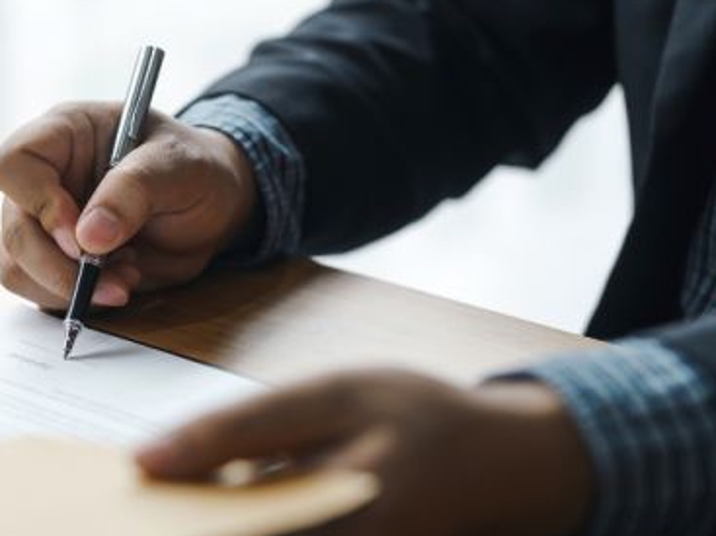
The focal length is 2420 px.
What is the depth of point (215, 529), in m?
0.677
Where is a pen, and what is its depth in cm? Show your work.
Location: (118, 153)
Opposite edges: (63, 355), (153, 47)
Size in pixels = √((153 - 63)² + (355 - 47)²) = 321 px
True size ≈ 12.6 cm
Depth = focal length × true size / size in pixels = 2420 × 12.6 / 321 = 95.0 cm
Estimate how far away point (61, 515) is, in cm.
68.8
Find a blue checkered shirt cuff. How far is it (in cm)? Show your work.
Location: (264, 168)
Opposite edges: (235, 96), (287, 254)
Size in pixels = √((287 - 235)² + (254 - 96)²) = 166 px
True size ≈ 6.9 cm
Depth = focal length × true size / size in pixels = 2420 × 6.9 / 166 = 100.6 cm
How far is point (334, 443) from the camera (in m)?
0.709
